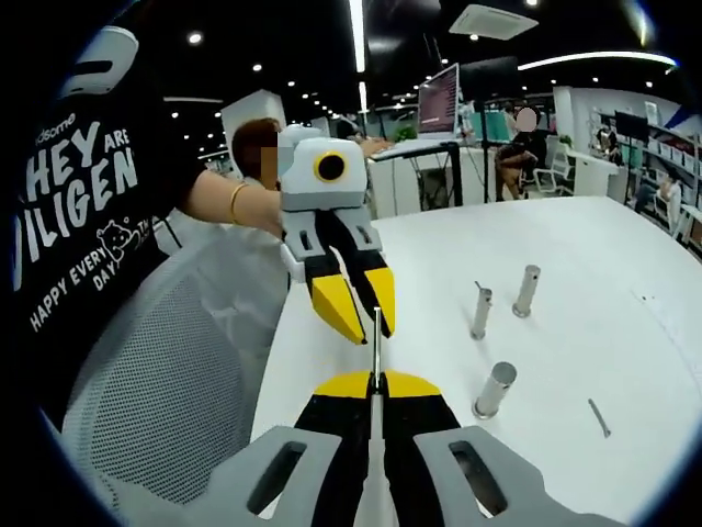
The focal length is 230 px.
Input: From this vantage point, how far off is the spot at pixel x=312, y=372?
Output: In camera coordinates, the spot at pixel x=312, y=372 has a depth of 9.2 inches.
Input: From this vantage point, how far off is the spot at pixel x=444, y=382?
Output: In camera coordinates, the spot at pixel x=444, y=382 has a depth of 7.7 inches.
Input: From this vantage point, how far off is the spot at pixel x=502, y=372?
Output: In camera coordinates, the spot at pixel x=502, y=372 has a depth of 5.1 inches.
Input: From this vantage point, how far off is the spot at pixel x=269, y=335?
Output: In camera coordinates, the spot at pixel x=269, y=335 has a depth of 12.8 inches.
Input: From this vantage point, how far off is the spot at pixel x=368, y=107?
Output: In camera coordinates, the spot at pixel x=368, y=107 has a depth of 171.2 inches.
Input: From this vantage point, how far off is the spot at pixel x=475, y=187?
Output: In camera coordinates, the spot at pixel x=475, y=187 has a depth of 71.7 inches.
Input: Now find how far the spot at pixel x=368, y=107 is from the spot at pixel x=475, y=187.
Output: Going straight from the spot at pixel x=475, y=187 to the spot at pixel x=368, y=107 covers 156.6 inches.
